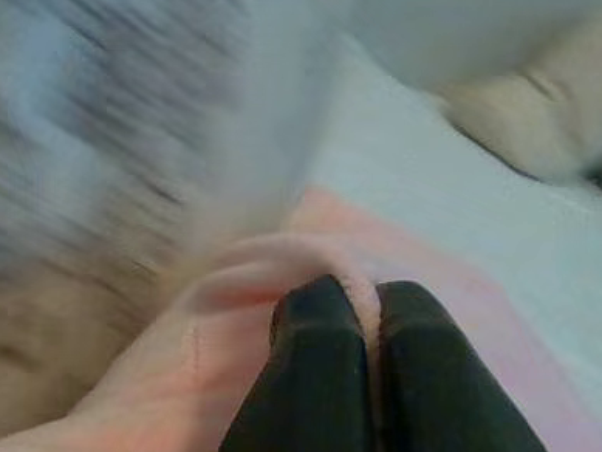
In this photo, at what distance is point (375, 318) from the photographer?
8.4 cm

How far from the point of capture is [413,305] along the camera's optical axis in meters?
0.086

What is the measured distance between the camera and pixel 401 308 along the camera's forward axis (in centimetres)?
8.5

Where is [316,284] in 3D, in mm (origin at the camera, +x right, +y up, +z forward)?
(2, -8, 90)

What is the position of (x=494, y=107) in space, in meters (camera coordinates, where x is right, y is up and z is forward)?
(0.295, 0.179, 0.962)

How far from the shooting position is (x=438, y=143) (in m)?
0.914

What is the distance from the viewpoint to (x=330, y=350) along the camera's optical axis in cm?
7.2

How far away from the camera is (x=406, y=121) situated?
3.049ft

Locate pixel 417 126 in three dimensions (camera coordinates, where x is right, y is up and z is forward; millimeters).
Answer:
(171, 145, 930)

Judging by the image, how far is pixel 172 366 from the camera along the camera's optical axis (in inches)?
4.61

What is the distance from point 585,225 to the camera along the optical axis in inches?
35.20

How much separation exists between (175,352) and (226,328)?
11 millimetres

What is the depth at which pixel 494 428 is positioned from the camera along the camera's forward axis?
0.206 ft
